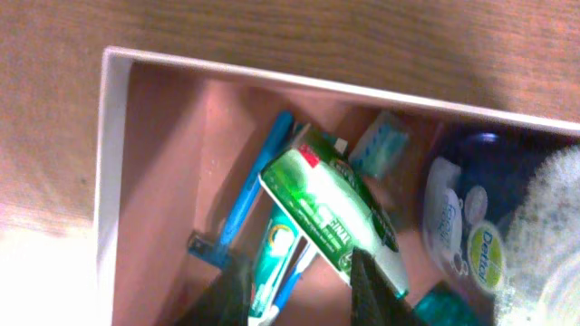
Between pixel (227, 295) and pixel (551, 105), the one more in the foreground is pixel (227, 295).
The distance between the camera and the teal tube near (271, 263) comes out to 19 cm.
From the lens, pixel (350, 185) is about 14 cm away.
